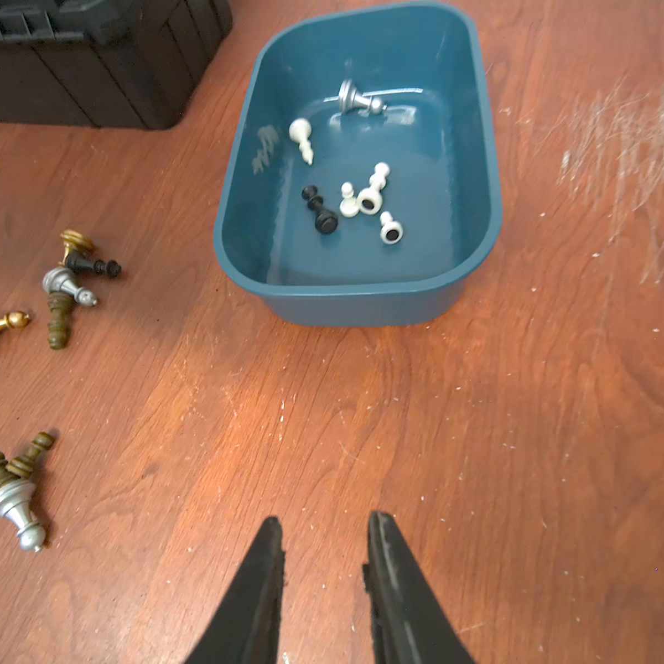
Question: Could you work out how far sideways the hand must move to line up with the gold pawn at (21,466)?
Answer: 8.1 inches left

Question: Could you work out how far sideways the hand must move to line up with the silver pawn at (58,282)?
Answer: 8.7 inches left

Question: Could you work out how far sideways the hand must move to line up with the white pawn at (301,128)?
Answer: 1.2 inches left

